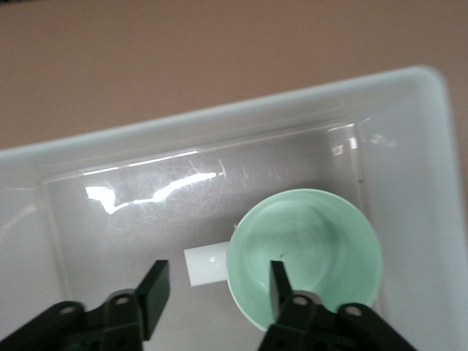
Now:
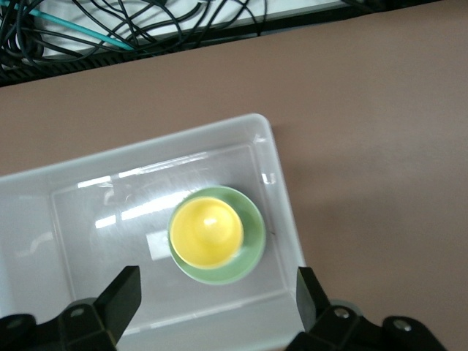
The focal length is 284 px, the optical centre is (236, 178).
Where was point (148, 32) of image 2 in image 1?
out of view
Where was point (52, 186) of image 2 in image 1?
[44, 171]
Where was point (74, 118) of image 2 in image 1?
[79, 66]
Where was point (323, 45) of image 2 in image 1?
out of view
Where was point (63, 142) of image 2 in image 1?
[61, 104]
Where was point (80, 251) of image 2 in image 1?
[85, 266]
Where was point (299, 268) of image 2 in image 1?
on the gripper
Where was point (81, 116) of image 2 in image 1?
[90, 65]
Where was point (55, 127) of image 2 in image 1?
[49, 79]
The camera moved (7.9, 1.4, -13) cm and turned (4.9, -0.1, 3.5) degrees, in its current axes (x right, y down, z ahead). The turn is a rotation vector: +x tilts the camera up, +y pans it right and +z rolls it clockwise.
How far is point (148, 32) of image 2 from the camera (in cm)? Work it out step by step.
Match in image 1: out of view, so can't triangulate
Depth ≈ 40.8 cm
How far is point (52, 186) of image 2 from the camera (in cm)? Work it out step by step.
Match in image 1: (44, 171)
Lens distortion: small
Without the rotation = (44, 171) rotated by (-4.9, 0.1, -3.5) degrees = (45, 207)
Disparity in y = 207 - 186 = 21 px
Pixels from centre = 207 - 178 = 29 px
Depth = (focal length × move down - pixels from centre × move ahead) / disparity = (284 × 1.4 - 29 × (-13)) / 21 = (397.6 - (-377)) / 21 = 774.6 / 21 = 36.9 cm
